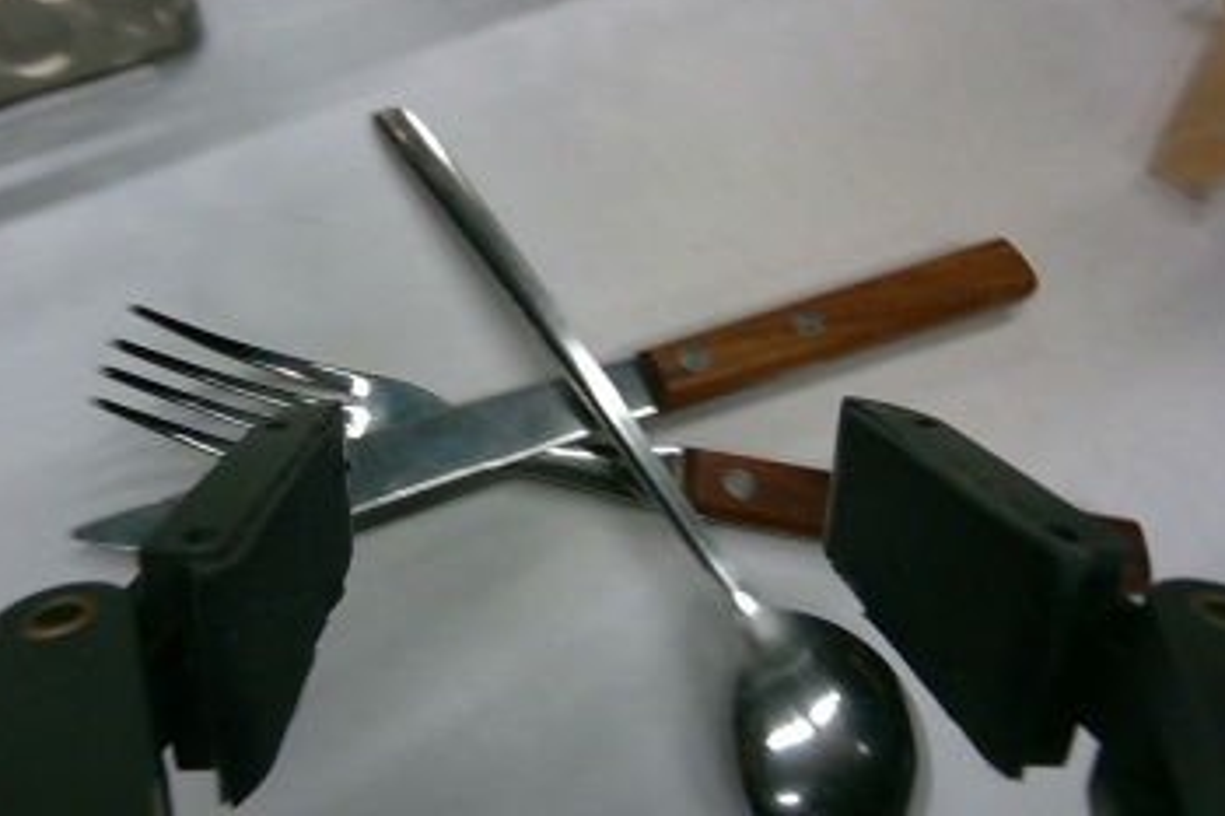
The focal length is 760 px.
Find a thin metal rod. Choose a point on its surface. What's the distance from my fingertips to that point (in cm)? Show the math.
Where the fingertips would meet: at (596, 447), depth ≈ 11.4 cm
Thin metal rod: at (400, 124), depth ≈ 17.1 cm
Forward = object depth − fingertip depth = 17.1 − 11.4 = 5.7 cm
Right of the fingertips ≈ -3.9 cm
Down from the fingertips ≈ -6.9 cm
Total distance = √(forward² + right² + down²) = √(5.7² + (-3.9)² + (-6.9)²) = 9.8 cm
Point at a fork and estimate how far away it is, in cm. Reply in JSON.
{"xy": [757, 492], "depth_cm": 14.5}
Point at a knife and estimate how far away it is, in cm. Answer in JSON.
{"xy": [484, 436], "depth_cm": 14.5}
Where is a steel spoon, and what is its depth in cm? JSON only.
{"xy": [824, 723], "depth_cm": 12.8}
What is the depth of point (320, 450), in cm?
8.6
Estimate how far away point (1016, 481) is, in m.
0.077
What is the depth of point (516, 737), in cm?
13.3
